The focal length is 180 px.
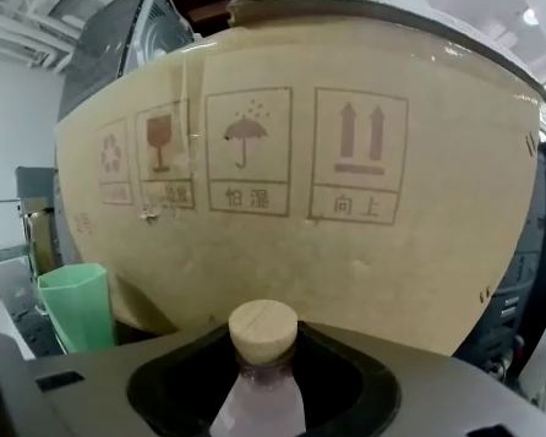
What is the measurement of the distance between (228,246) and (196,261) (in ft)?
0.104

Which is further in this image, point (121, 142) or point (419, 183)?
point (121, 142)

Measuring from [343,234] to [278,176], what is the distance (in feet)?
0.160

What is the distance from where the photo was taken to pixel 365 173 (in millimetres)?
89

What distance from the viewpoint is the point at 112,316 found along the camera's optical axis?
13.5 centimetres

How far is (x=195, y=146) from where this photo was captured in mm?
103

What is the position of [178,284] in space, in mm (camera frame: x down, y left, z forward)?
(56, 81, 142)

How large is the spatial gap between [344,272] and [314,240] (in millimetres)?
30

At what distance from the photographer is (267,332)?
8.2cm

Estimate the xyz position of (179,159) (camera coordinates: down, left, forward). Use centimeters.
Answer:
(-3.7, 5.9, 10.7)

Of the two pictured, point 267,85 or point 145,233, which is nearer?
point 267,85

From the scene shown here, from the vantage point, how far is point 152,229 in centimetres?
12.9

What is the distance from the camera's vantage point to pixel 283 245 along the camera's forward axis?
111 millimetres

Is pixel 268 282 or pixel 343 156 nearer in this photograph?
pixel 343 156

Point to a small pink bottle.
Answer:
[256, 405]

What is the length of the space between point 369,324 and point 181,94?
203 millimetres

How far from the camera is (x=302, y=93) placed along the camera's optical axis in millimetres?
84

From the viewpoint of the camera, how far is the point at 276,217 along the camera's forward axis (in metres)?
0.106
